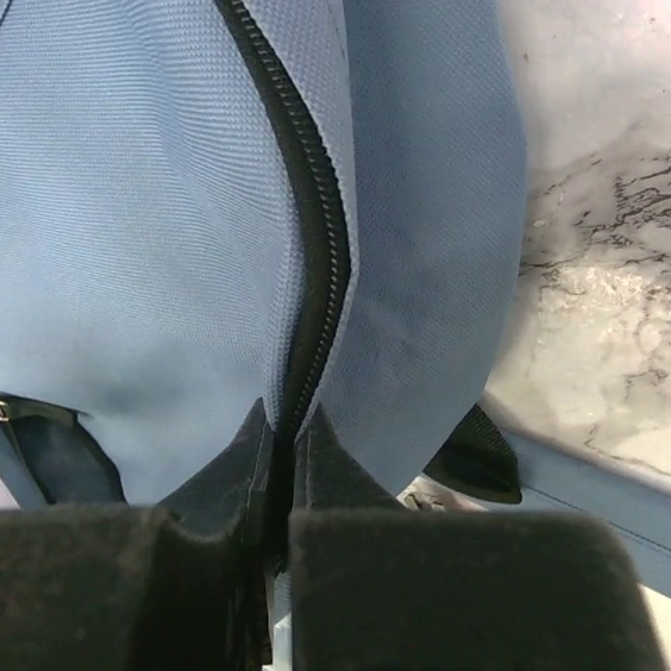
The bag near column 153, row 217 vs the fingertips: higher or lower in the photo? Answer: Higher
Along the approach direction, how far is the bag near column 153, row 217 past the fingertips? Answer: 4.7cm
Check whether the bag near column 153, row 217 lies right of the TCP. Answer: No
